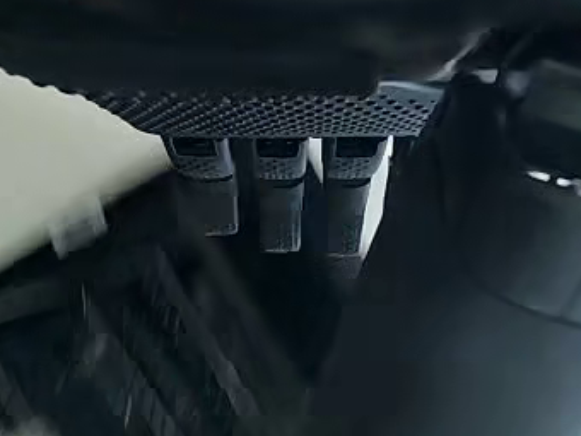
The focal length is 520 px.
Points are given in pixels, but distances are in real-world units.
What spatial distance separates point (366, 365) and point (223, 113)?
0.052 m

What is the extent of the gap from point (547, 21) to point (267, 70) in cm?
2.9

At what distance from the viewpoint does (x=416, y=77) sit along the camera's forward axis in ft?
0.191

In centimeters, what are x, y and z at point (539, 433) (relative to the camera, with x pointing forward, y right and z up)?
(5.8, 2.9, -2.5)

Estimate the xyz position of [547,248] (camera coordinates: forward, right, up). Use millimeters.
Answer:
(49, 25, -3)

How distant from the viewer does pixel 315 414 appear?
7.2 cm

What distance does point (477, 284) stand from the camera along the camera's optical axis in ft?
0.176

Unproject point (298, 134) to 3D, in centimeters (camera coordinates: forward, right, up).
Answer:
(10.5, 0.2, 1.7)

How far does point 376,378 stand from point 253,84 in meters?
0.038

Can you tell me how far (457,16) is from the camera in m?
0.049

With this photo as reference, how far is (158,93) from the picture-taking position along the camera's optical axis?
6.4 centimetres

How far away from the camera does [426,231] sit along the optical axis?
0.188 ft

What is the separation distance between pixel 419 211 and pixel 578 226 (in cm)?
1.6

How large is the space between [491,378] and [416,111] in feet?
0.166

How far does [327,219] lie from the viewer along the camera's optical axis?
17.2cm

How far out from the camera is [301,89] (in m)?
0.062

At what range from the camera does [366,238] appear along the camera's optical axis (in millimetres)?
188
